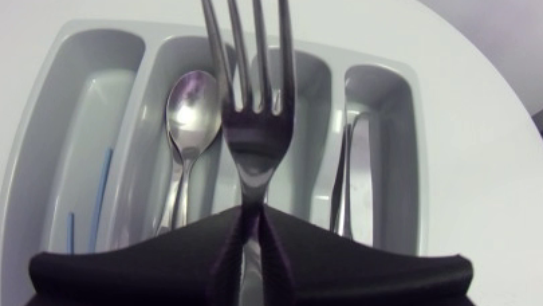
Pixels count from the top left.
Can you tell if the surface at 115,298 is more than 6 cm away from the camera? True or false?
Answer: false
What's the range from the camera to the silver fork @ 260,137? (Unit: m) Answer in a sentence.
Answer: From the viewpoint of this photo, the silver fork @ 260,137 is 0.088 m away.
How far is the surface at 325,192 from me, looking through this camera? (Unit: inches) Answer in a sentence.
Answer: The depth of the surface at 325,192 is 8.1 in.
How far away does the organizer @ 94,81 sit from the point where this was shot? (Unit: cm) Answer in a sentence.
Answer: The depth of the organizer @ 94,81 is 23.0 cm.
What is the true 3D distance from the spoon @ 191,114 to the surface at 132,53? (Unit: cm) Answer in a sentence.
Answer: Going straight from the spoon @ 191,114 to the surface at 132,53 covers 7.1 cm.
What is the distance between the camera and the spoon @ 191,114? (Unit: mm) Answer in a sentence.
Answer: The z-distance from the camera to the spoon @ 191,114 is 213 mm.
